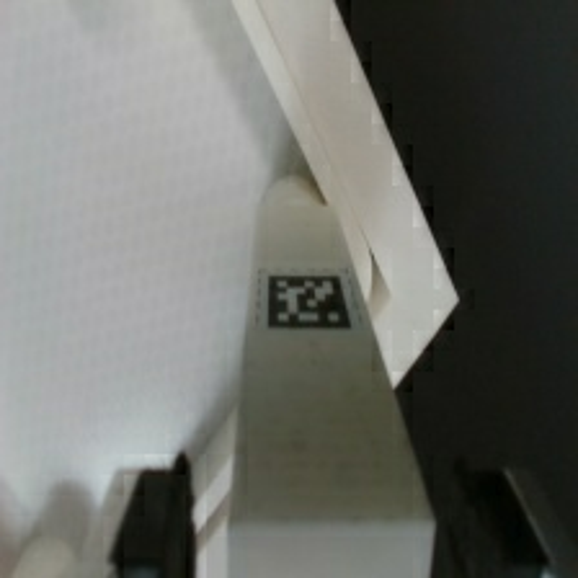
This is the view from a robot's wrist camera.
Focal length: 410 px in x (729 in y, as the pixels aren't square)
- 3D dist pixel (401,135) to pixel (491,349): 7.9 centimeters
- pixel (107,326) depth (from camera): 19.0 centimeters
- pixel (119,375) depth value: 19.5 centimeters
